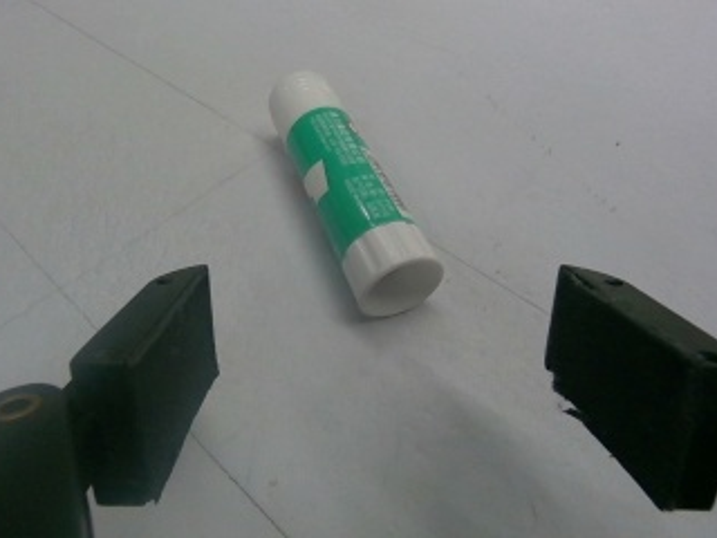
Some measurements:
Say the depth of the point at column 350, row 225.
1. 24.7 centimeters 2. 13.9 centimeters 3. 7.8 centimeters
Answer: 2
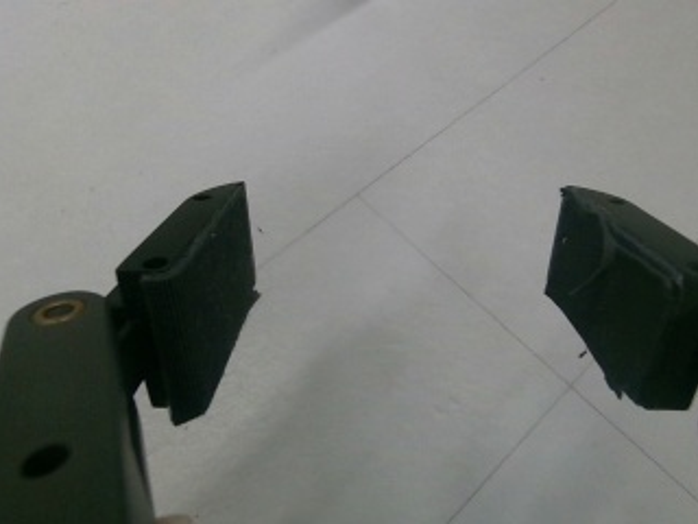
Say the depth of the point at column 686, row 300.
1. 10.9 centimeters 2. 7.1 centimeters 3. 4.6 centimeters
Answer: 2
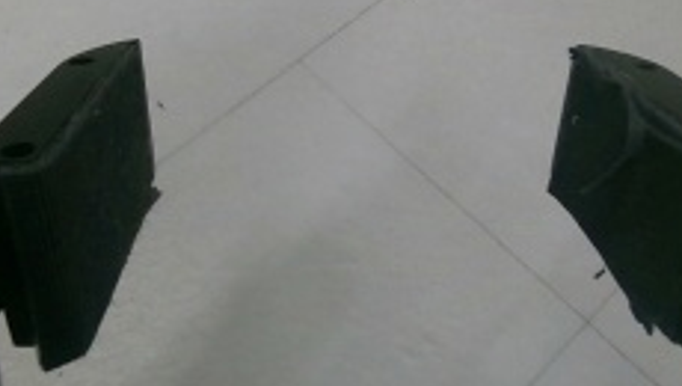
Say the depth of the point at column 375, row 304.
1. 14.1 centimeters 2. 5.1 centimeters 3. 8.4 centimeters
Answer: 1
